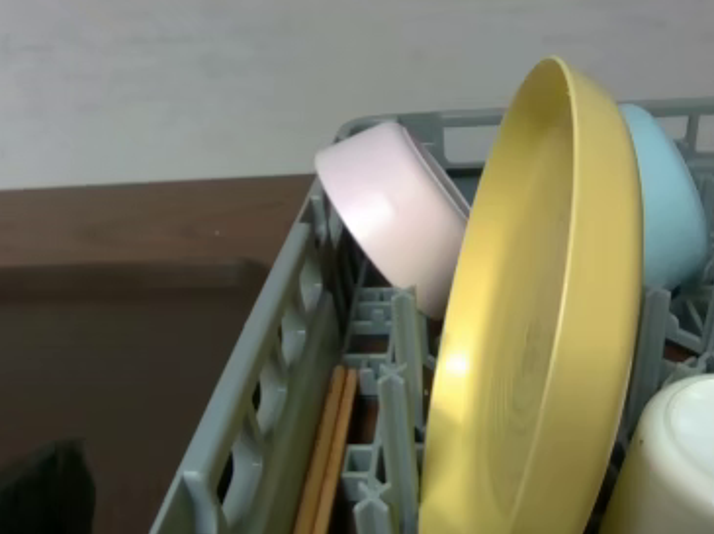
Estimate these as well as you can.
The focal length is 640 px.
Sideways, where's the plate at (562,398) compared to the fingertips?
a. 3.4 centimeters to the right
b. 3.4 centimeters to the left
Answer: a
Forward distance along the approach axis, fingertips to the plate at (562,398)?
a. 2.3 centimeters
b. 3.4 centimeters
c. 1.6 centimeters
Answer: b
